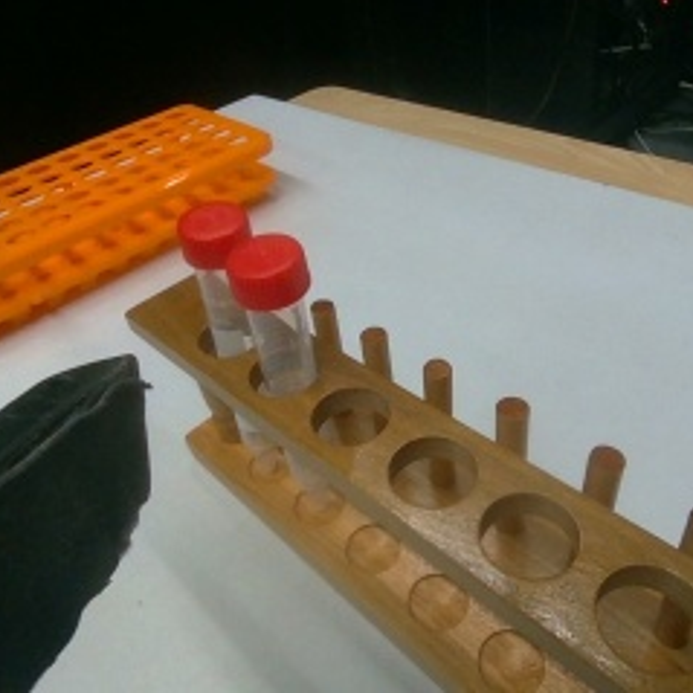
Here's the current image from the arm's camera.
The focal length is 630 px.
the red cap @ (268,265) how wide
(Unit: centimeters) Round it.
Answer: 2
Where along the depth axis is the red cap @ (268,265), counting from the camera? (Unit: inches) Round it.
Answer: 6
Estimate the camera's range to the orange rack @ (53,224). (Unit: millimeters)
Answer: 382
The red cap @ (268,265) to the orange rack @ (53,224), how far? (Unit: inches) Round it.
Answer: 11
